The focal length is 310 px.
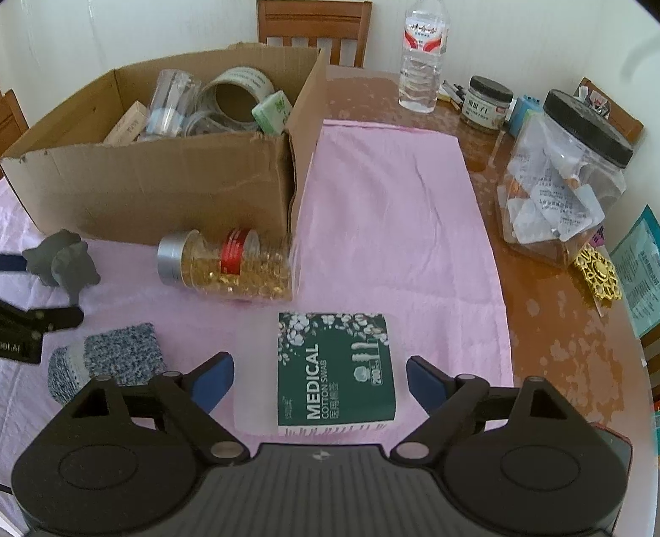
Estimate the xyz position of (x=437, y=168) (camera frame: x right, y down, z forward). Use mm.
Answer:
(120, -112, 324)

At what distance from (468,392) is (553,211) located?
0.803 feet

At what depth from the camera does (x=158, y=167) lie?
0.526ft

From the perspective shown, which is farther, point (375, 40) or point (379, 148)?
point (375, 40)

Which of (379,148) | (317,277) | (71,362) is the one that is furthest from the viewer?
(379,148)

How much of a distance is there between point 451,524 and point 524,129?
0.34m

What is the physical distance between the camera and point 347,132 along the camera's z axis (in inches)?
14.00

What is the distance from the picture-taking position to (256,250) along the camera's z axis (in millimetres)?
186

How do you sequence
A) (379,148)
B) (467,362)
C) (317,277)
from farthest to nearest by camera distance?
1. (379,148)
2. (317,277)
3. (467,362)

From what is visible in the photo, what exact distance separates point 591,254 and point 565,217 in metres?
0.08

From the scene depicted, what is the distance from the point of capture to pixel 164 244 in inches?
7.11

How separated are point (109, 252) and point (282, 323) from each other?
7.37 inches

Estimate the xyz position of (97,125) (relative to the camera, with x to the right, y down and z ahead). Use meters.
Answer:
(-0.291, -0.187, 0.287)

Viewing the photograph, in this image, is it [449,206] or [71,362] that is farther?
[449,206]

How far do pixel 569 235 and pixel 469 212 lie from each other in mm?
103

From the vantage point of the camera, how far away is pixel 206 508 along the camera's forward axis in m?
0.04

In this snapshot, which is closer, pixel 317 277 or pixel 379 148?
pixel 317 277

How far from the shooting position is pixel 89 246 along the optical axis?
224 mm

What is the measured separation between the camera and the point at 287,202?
0.619ft

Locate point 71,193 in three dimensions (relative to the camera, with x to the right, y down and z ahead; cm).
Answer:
(-20.1, -6.2, 17.8)

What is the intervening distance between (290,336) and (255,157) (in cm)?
9.4

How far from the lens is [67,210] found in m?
0.20

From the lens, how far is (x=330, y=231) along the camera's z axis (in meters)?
0.25
